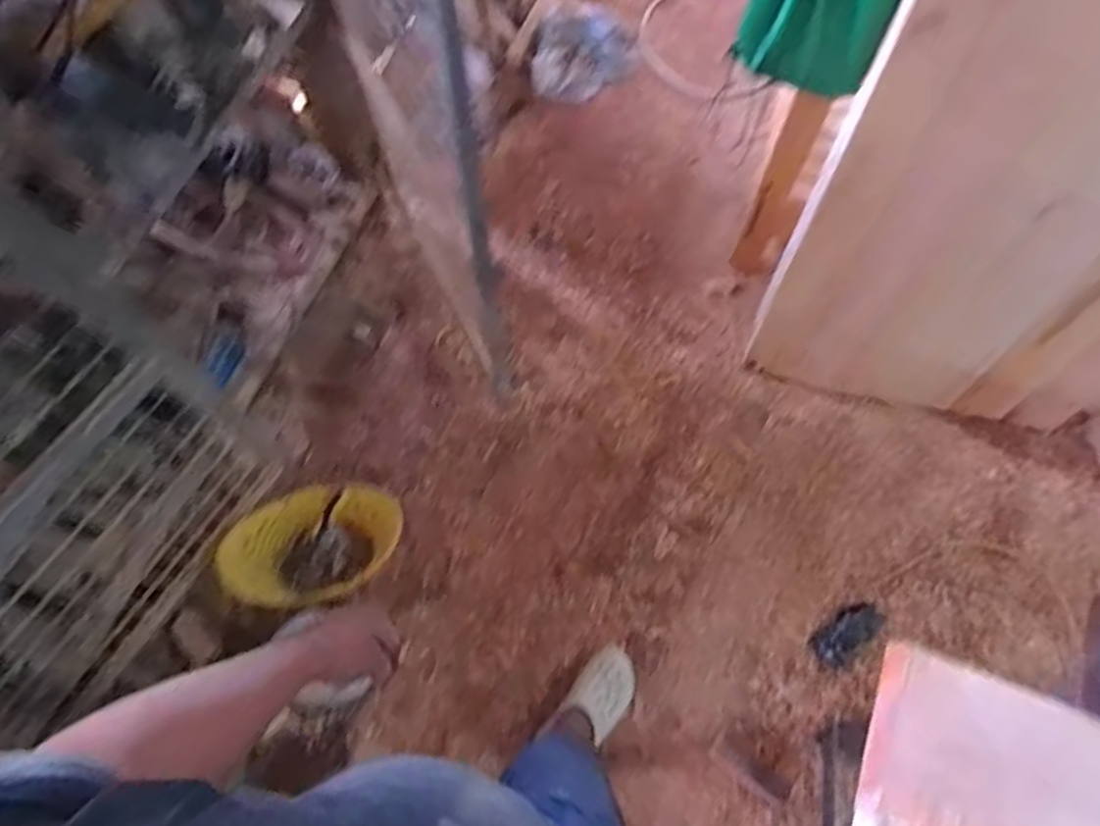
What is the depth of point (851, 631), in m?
1.39
